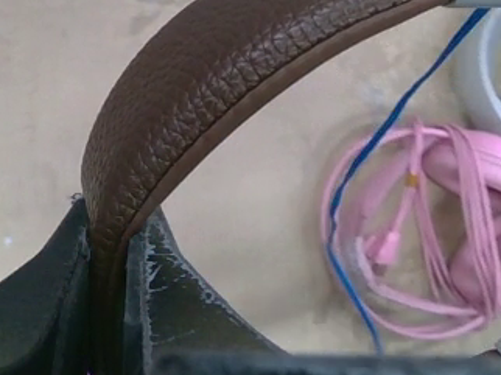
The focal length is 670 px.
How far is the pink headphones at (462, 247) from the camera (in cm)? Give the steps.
True size ≈ 17.2 cm
Edges: (407, 128), (494, 316)
Apparent size = √((494 - 407)² + (316 - 128)²) = 207 px
Depth = focal length × true size / apparent size = 670 × 17.2 / 207 = 55.7 cm
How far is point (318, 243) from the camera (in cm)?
57.7
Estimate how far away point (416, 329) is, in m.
0.600
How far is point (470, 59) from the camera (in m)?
0.630
